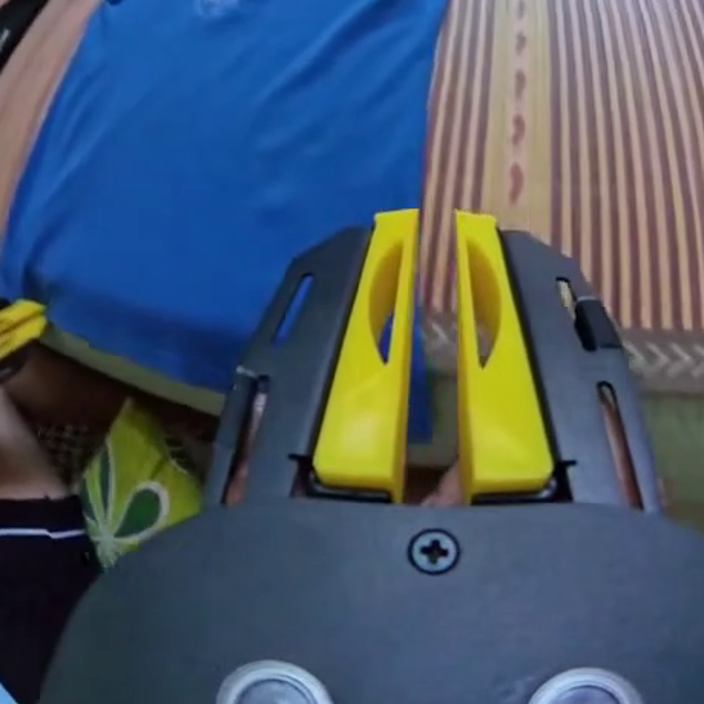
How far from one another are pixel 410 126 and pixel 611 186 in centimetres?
17.8

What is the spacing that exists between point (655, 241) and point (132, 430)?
0.696m

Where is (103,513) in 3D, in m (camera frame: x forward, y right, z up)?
(0.627, -0.389, -0.271)

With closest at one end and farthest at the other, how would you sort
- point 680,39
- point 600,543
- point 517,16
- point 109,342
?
point 600,543 → point 680,39 → point 517,16 → point 109,342

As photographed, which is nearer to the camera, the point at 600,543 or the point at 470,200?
the point at 600,543

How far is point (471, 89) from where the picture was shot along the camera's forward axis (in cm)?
31.8

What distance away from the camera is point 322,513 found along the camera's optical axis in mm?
60

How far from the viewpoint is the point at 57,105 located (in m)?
0.543

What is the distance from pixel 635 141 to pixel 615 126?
2.1 centimetres

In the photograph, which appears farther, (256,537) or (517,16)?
(517,16)

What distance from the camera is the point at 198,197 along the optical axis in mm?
418

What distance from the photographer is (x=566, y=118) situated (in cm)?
28.2

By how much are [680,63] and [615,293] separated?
22.6 centimetres

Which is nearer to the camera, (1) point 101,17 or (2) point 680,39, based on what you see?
(2) point 680,39

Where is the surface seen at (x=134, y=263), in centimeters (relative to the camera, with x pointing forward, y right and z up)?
(44.7, -24.3, 8.4)

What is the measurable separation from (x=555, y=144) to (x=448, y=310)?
0.523 ft

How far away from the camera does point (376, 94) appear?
1.145 feet

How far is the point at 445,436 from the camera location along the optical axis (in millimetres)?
331

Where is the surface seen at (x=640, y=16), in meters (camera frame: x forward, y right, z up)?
(0.254, 0.266, 0.299)

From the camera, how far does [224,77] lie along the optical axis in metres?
0.426

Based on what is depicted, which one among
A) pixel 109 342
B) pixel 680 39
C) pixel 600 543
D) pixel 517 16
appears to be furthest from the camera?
pixel 109 342

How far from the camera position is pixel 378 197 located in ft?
1.101

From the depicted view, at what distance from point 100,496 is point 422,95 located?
72.1 centimetres
